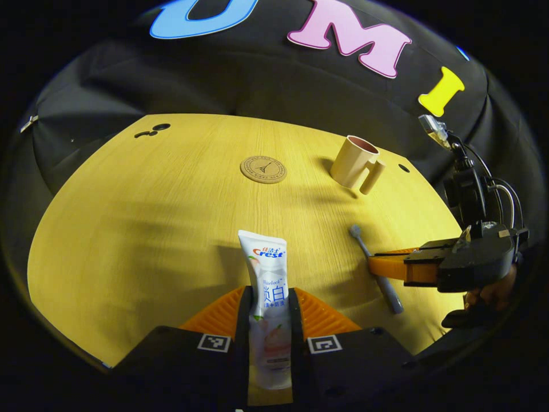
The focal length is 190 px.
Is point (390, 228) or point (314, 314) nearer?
point (314, 314)

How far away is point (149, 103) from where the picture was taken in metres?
0.392

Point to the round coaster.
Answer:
[262,169]

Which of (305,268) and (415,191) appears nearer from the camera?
(305,268)

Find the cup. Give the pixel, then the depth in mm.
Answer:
[354,163], 320 mm

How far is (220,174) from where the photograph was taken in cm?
30.5

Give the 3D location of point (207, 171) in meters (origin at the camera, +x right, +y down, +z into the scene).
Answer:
(-0.117, -0.069, 0.304)

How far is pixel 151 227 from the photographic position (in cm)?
20.5

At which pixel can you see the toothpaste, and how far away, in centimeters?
[269,286], 12.3 centimeters

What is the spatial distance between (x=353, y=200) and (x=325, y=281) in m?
0.195

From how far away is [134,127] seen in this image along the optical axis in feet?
1.255

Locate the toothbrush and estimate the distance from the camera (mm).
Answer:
[387, 292], 199 mm

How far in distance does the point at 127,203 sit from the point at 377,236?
1.379ft

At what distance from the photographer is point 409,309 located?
0.182 metres

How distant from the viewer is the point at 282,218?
0.266m

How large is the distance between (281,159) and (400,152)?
602mm

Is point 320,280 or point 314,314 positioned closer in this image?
point 314,314

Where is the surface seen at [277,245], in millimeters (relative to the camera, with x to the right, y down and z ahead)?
(2, 38, 152)

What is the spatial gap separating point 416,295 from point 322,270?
0.195 meters

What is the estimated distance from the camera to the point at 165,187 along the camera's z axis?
257 mm

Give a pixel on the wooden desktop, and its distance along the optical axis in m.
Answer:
(135, 229), 0.195 m

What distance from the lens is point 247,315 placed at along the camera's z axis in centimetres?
9.5
